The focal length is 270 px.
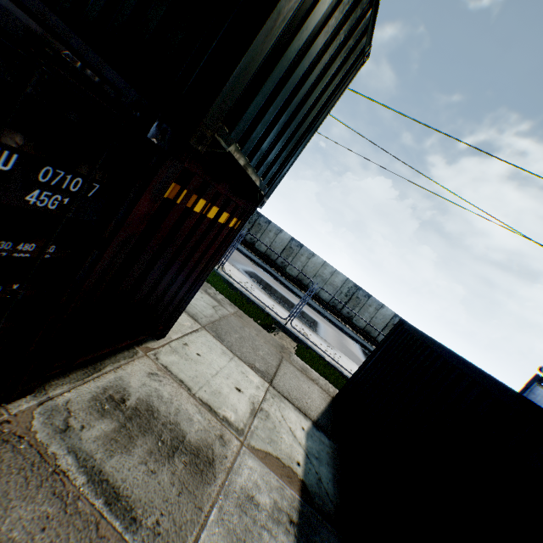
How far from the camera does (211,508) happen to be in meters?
2.98

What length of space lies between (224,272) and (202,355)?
652 cm

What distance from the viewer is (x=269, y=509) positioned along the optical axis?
3.42 m

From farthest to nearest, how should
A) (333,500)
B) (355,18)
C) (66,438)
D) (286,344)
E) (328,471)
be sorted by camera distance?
(286,344), (328,471), (333,500), (355,18), (66,438)

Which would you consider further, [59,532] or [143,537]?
[143,537]

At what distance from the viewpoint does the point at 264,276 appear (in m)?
19.8

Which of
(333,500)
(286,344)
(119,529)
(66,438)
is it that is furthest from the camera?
(286,344)

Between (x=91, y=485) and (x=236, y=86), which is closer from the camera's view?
(x=236, y=86)

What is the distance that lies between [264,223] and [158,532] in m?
23.6

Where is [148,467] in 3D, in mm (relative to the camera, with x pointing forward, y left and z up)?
(2930, 1323, -2110)

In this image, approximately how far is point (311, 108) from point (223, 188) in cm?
187

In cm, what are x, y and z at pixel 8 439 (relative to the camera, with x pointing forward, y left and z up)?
(238, 230, -147)

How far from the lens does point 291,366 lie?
7914mm

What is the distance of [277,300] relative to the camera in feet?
50.4

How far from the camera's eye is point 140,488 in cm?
270

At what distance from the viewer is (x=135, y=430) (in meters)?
3.19

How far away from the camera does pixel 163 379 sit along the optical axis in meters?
4.18

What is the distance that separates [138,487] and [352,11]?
222 inches

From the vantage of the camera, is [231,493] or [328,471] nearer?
[231,493]

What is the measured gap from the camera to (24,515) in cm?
205

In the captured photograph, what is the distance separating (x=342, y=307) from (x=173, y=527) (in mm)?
22381

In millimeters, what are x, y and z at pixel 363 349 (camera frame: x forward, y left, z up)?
(19891, -6744, -5750)

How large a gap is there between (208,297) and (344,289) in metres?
17.5
